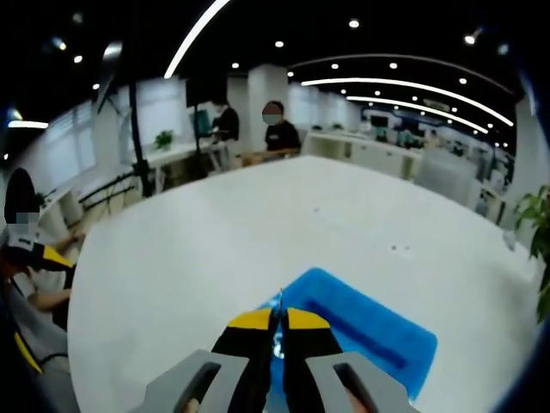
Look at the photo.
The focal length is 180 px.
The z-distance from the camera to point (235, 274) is 26 cm.
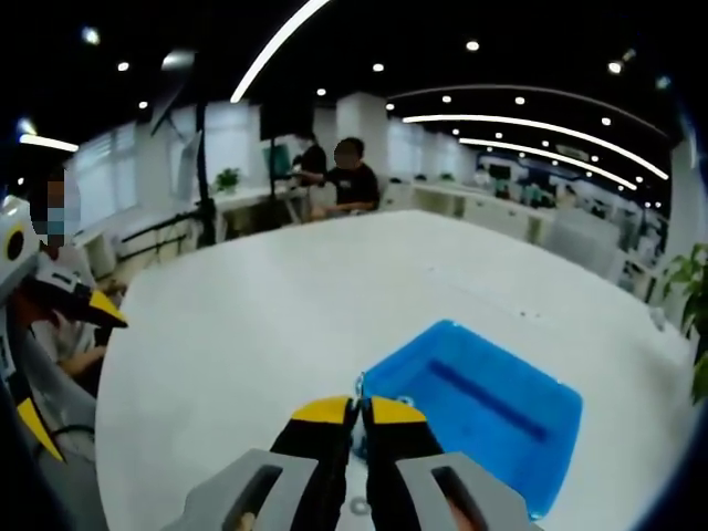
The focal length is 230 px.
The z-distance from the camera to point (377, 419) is 8 cm.
